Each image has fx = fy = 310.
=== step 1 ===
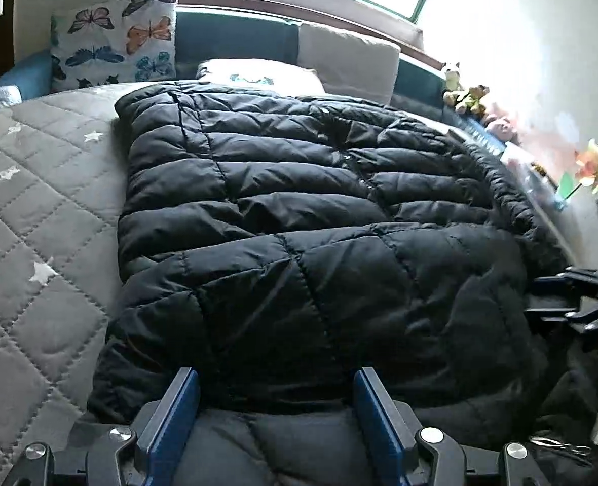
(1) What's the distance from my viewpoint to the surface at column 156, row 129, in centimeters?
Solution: 23.4
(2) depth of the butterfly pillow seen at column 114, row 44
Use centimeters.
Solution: 105.0
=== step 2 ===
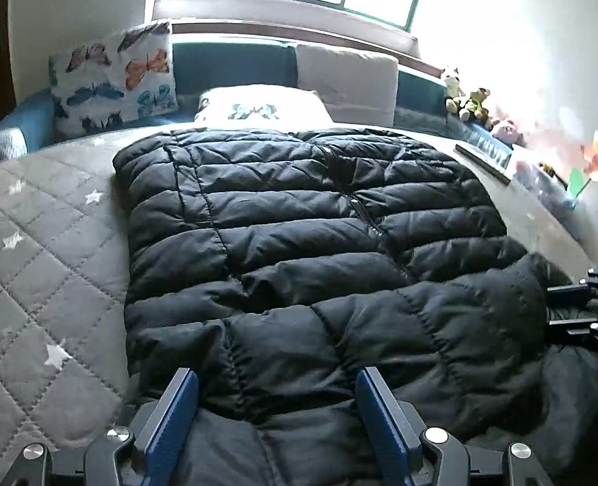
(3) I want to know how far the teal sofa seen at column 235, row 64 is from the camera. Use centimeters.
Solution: 144.0
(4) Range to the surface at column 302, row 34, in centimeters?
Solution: 173.6
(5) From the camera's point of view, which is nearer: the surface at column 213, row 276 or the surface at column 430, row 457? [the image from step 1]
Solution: surface at column 430, row 457
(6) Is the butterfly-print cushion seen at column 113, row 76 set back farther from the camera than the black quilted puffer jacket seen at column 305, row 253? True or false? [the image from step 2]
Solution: true
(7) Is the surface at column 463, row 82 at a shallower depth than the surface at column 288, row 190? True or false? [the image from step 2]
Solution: false
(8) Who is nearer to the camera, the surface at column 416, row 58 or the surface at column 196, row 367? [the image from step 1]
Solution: surface at column 196, row 367
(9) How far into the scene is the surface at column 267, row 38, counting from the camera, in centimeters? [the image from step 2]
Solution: 155.9
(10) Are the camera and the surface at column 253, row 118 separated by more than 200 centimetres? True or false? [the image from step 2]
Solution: false
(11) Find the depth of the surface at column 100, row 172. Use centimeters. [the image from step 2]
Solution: 32.9
